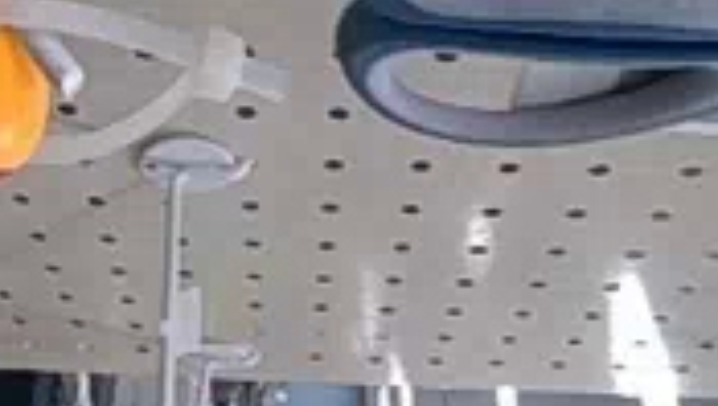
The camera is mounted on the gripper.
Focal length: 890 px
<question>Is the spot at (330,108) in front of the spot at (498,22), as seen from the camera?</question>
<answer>no</answer>
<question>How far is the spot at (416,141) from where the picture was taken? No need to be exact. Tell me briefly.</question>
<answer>Maybe 30cm.</answer>
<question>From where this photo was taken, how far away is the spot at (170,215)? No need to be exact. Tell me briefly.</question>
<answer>Roughly 29cm from the viewpoint.</answer>
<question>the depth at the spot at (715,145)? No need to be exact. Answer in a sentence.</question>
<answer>It's about 30cm away.</answer>
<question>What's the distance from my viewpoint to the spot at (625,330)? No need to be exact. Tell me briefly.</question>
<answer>Roughly 43cm from the viewpoint.</answer>
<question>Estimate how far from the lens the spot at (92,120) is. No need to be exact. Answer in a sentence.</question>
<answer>It's 28cm away.</answer>
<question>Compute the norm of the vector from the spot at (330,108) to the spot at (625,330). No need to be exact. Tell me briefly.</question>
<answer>Roughly 21cm.</answer>
